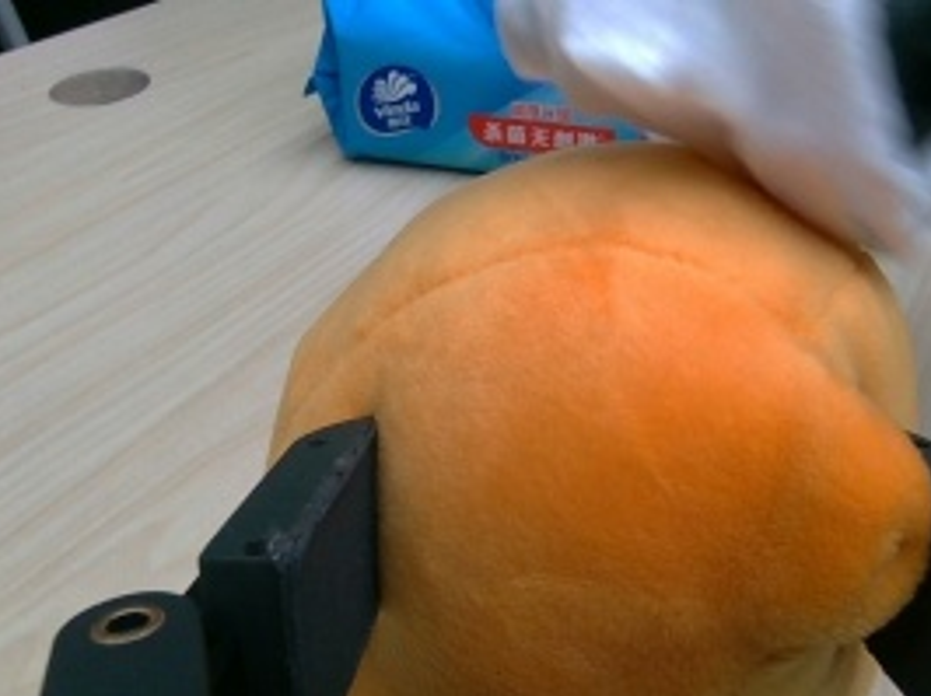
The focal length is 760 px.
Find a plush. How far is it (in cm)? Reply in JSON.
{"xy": [614, 348], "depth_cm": 7.3}
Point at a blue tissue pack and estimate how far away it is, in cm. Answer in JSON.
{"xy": [428, 103], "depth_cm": 31.2}
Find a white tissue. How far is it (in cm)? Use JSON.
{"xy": [754, 78], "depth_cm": 8.9}
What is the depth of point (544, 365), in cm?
7.5
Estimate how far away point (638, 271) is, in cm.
7.6
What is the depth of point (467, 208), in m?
0.09
